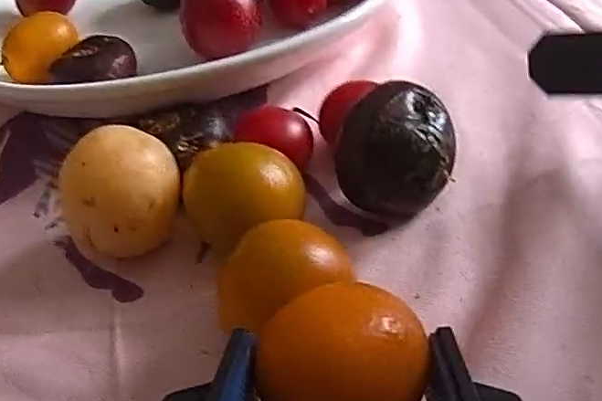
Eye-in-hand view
Prompt: Is the x-value of the pale yellow fruit seen at (121,176) larger than that of the dark fruit seen at (396,143) in the image?
Response: no

Prompt: Which way would you flick the pale yellow fruit seen at (121,176), right or left from the camera's view, to widen its gap to the orange seen at (345,353)?
Response: left

Prompt: Using screen coordinates where y increases downward, is the dy needed to move a cursor from the pale yellow fruit seen at (121,176) to the orange seen at (345,353) positive or negative?
Response: positive

Prompt: If this photo were mirrored left to right, would the dark fruit seen at (396,143) end up on the left half?
Response: yes

Prompt: For the orange seen at (345,353) and the pale yellow fruit seen at (121,176) to be equally far from the camera by moving only the pale yellow fruit seen at (121,176), should the pale yellow fruit seen at (121,176) go toward the camera or away from the camera?
Response: toward the camera

